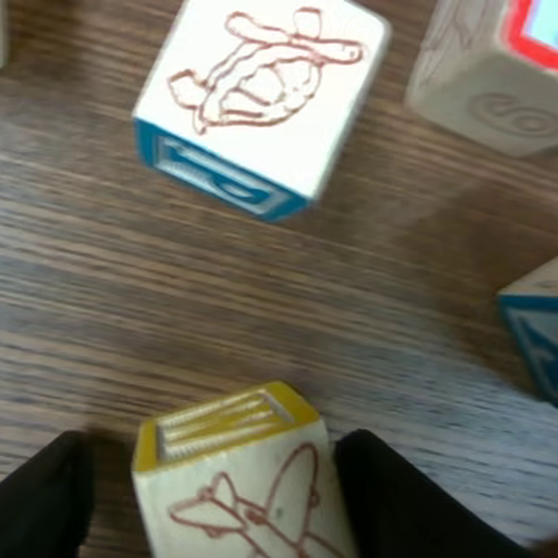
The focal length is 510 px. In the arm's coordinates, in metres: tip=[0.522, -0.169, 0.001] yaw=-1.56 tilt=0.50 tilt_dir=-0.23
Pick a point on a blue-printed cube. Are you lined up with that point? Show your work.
Blue-printed cube: at (259, 79)
Going straight down, the gripper lands at: (218, 458)
Error right in the picture ≈ 0.003 m
Error up in the picture ≈ 0.063 m
Picture right, in the arm's axes = (cos(yaw), sin(yaw)) = (cos(-1.56), sin(-1.56)) = (0.011, -1.000)
Picture up, in the arm's axes = (-sin(yaw), cos(yaw)) = (1.000, 0.011)
Move = error right * picture right + error up * picture up = 0.003 * (0.011, -1.000) + 0.063 * (1.000, 0.011) = (0.063, -0.002) m
Target = tip + move = (0.522, -0.169) + (0.063, -0.002) = (0.585, -0.171) m
Length of the move = sqrt(0.063^2 + (-0.002)^2) = 0.063 m
Lined up (within 0.02 m)? 0.063 >= 0.02, so no
